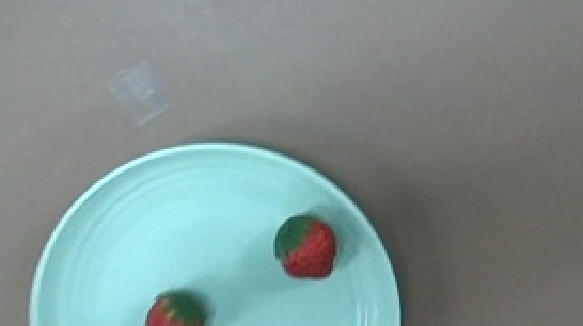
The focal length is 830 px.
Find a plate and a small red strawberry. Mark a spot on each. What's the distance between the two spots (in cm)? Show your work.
Plate: pixel (191, 216), depth ~ 45.3 cm
Small red strawberry: pixel (304, 241), depth ~ 42.2 cm
Gap in the image plane ~ 6.1 cm
Depth gap = 45.3 - 42.2 = 3.1 cm
Total distance = sqrt(gap in the image plane**2 + depth gap**2) = sqrt(6.1**2 + 3.1**2) = 6.8 cm
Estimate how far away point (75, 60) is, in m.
0.447
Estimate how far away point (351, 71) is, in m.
0.441
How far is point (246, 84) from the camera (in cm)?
44.5
